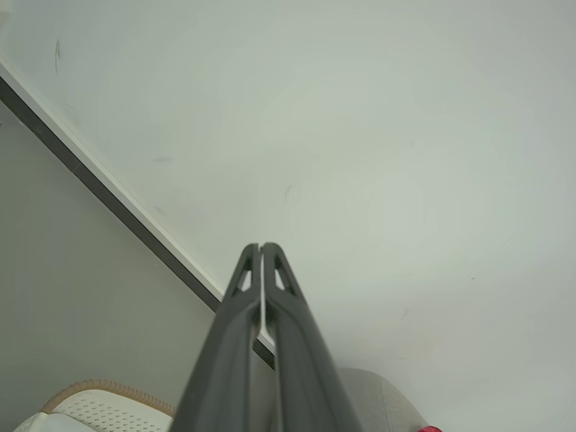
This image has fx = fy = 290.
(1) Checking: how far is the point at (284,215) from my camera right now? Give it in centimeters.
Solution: ~63.0 centimetres
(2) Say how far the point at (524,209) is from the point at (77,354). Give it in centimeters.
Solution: ~85.5 centimetres
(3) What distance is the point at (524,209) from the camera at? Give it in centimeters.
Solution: ~59.8 centimetres
